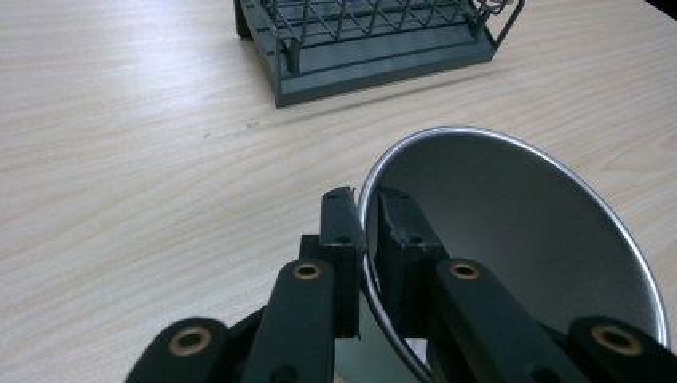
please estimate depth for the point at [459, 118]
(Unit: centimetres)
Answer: The distance between the lens and the point at [459, 118] is 29.1 cm.
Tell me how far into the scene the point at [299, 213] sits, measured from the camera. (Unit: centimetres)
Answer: The camera is separated from the point at [299, 213] by 21.5 cm.
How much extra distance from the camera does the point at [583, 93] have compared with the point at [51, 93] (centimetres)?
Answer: The range offset of the point at [583, 93] beyond the point at [51, 93] is 10.9 cm.
